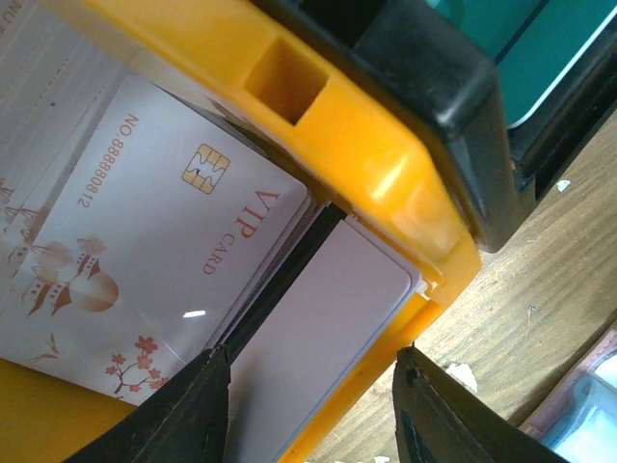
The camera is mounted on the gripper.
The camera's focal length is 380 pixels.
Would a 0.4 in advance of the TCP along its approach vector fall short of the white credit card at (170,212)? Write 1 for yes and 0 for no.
1

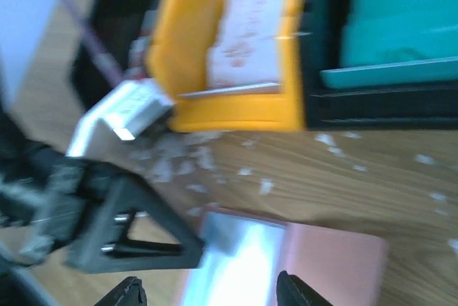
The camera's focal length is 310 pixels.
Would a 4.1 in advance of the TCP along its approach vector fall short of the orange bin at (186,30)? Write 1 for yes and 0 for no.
1

